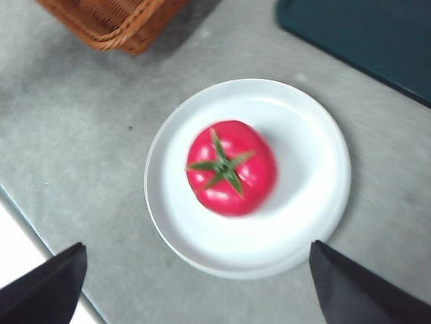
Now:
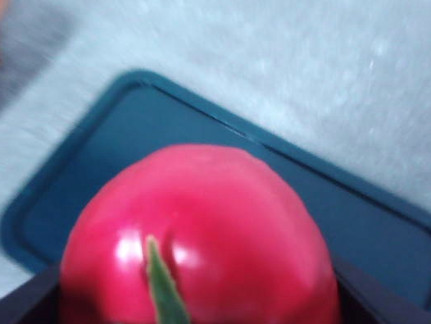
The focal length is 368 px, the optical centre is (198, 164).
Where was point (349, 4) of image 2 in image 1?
out of view
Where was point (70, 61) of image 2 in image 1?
out of view
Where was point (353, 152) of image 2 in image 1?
out of view
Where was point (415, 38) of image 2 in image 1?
out of view
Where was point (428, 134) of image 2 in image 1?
out of view
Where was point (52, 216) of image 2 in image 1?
[308, 3]
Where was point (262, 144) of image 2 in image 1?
out of view
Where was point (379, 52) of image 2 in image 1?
out of view
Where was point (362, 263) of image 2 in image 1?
out of view
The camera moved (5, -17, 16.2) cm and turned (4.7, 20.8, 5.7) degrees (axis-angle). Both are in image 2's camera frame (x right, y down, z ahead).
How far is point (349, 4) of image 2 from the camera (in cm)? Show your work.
Match in image 1: out of view, so can't triangulate
Depth by eye ≈ 31.5 cm
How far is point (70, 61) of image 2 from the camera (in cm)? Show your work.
Match in image 1: out of view, so can't triangulate
Depth by eye ≈ 29.5 cm
